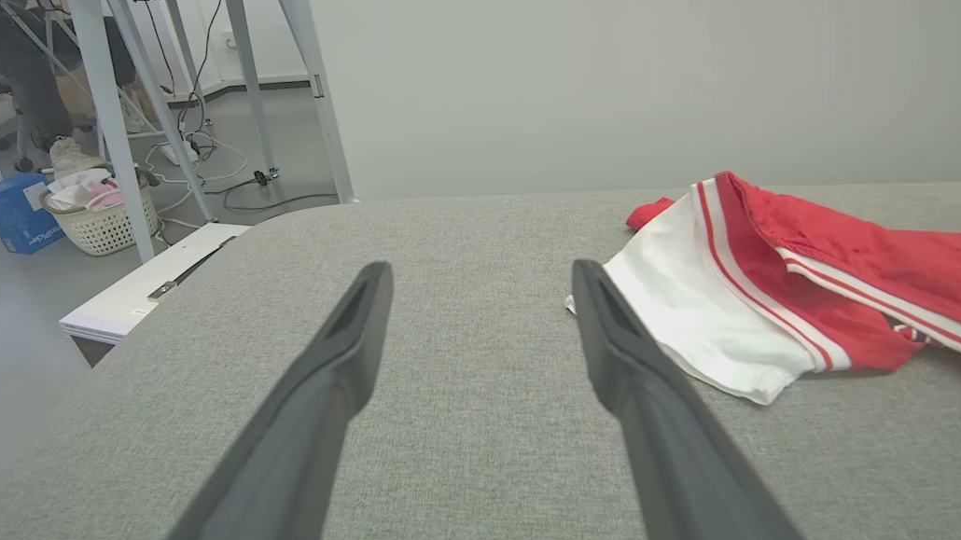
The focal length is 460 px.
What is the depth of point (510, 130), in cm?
69.5
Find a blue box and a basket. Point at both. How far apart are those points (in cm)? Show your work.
Blue box: at (26, 226), depth ≈ 125.9 cm
Basket: at (96, 230), depth ≈ 118.3 cm
Gap across the image ≈ 28.0 cm
Depth gap = 125.9 - 118.3 = 7.6 cm
Straight-line distance = sqrt(gap across the image^2 + depth gap^2) = sqrt(28.0^2 + 7.6^2) = 29.0 cm
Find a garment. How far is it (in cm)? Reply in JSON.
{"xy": [756, 275], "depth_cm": 30.1}
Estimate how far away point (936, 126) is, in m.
0.594
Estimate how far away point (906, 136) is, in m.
0.609
